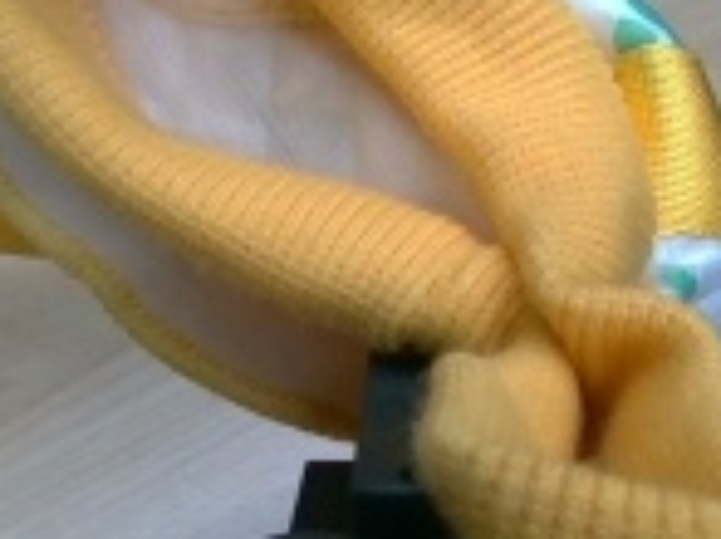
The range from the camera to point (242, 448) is 28.0 cm.
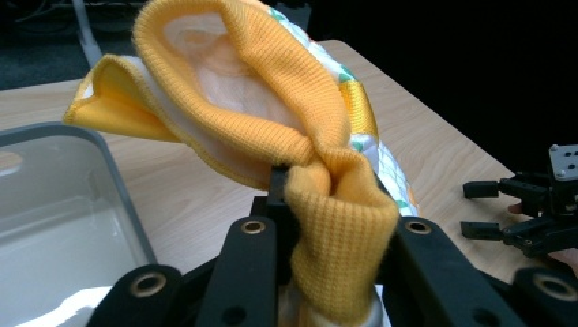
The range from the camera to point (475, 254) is 35.0 cm.
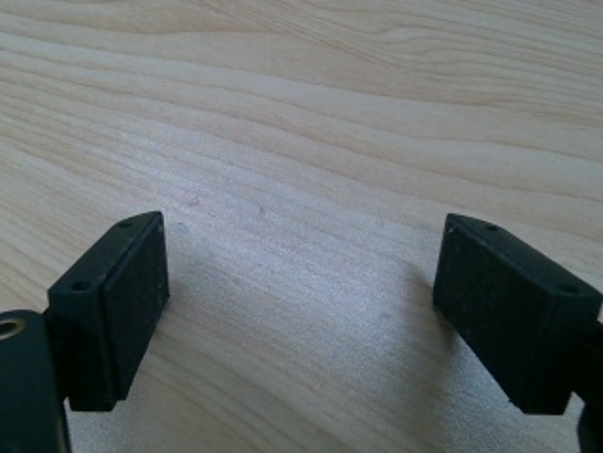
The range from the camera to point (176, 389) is 9.3 cm.
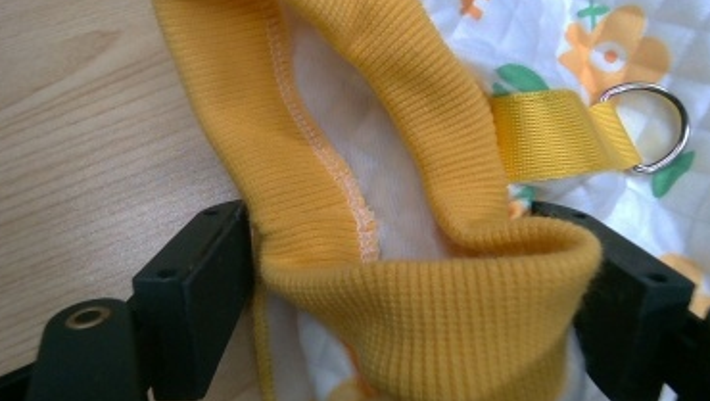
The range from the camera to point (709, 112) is 10.6 cm.
